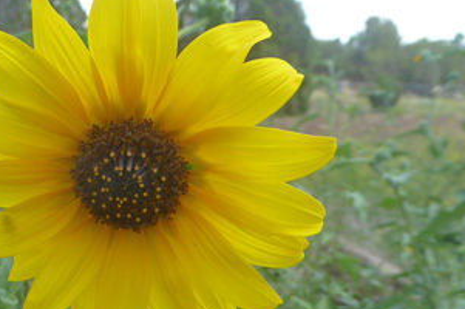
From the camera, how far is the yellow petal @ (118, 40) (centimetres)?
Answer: Roughly 17.2cm.
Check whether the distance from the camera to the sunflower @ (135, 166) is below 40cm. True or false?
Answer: true
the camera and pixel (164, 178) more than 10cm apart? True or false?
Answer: true
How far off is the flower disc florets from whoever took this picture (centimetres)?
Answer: Estimated at 19.0cm.
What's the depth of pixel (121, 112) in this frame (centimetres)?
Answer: The camera is 19.1cm from pixel (121, 112).
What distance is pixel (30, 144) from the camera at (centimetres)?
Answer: Depth: 18.1cm.
